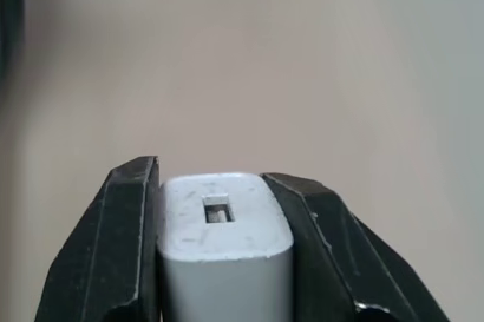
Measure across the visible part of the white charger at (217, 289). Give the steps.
Physical size ~ 2.0 cm
Endpoints: (163, 289), (292, 289)
Size in pixels = 292 - 163 = 129 px
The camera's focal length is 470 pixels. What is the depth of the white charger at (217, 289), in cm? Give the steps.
Depth = focal length * physical size / size in pixels = 470 * 2.0 / 129 = 7.3 cm
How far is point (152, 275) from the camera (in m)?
0.068
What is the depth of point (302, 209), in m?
0.075
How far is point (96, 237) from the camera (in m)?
0.067
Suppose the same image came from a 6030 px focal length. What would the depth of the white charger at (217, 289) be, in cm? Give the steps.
Depth = focal length * physical size / size in pixels = 6030 * 2.0 / 129 = 93.5 cm
